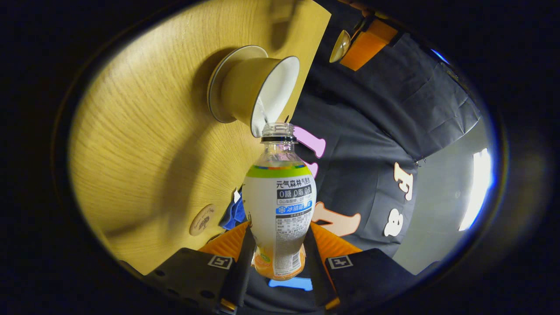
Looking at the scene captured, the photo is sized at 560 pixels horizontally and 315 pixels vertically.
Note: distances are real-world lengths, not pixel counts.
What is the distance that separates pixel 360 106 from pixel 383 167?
0.559m

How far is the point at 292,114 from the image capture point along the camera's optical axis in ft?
2.721

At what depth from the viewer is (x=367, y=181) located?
81.5 centimetres

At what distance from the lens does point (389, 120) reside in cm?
78.6

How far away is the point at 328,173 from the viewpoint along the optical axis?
0.824m

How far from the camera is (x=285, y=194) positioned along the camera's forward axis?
0.088 m

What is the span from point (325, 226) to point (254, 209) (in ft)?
2.311

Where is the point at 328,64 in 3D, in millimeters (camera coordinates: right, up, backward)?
(284, 652, -610)

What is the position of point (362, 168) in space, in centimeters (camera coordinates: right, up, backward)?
(57.1, -6.1, -86.4)

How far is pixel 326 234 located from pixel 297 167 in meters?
0.075

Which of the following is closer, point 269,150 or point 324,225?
point 269,150

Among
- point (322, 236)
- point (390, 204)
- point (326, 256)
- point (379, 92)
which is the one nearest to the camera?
point (326, 256)

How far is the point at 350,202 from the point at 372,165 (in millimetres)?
398

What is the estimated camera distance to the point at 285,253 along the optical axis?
0.104 m

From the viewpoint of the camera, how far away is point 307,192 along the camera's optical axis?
0.096 metres

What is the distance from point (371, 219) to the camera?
2.260 ft

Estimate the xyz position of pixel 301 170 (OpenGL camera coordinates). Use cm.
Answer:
(1.4, -0.8, -9.9)

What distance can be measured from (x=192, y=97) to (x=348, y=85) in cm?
93.7

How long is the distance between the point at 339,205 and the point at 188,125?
2.650ft

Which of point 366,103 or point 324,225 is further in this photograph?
point 366,103

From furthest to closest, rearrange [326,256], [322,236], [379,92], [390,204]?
1. [390,204]
2. [379,92]
3. [322,236]
4. [326,256]

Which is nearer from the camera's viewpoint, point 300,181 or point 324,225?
point 300,181

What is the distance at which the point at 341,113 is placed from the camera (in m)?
0.892
